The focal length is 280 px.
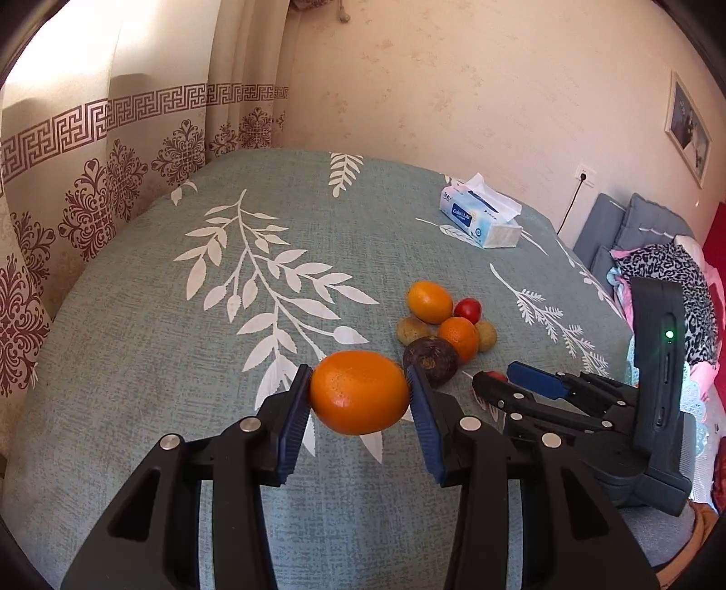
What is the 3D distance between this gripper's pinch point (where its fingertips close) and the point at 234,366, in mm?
108

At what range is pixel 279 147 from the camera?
97.8cm

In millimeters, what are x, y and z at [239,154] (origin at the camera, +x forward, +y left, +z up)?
(475, 244, 296)

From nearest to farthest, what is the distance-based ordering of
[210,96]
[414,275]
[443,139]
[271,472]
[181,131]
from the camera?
[271,472], [414,275], [181,131], [210,96], [443,139]

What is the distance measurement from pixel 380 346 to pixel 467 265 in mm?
188

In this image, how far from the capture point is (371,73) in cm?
83.4

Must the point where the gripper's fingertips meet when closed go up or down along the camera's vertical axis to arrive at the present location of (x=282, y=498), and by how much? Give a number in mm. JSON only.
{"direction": "down", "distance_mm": 80}

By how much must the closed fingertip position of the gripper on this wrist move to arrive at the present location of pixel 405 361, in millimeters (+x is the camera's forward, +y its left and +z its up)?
(76, -35, -12)

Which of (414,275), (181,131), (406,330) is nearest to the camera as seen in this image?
(406,330)

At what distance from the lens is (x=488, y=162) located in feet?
3.529

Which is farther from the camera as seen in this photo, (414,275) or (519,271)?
(519,271)

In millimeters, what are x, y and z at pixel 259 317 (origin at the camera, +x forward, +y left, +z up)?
(226, 85, -15)

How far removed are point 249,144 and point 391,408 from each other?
2.704 ft

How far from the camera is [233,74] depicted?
41.4cm

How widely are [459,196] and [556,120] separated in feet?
3.761

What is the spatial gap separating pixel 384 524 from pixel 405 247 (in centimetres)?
29.8

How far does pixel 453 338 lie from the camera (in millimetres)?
213

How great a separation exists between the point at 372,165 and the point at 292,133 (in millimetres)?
718

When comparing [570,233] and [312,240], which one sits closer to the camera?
[312,240]

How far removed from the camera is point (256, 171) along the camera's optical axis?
0.433 meters

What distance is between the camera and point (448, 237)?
390mm

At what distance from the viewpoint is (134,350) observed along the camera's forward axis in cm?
16.3

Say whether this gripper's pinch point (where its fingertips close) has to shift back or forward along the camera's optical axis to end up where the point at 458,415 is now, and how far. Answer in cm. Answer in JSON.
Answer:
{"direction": "back", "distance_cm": 5.1}

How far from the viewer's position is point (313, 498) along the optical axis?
132 millimetres

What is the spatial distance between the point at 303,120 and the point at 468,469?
3.990 feet

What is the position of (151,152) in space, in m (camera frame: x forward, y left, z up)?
(0.344, 0.373, 0.264)

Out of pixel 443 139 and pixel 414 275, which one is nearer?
pixel 414 275
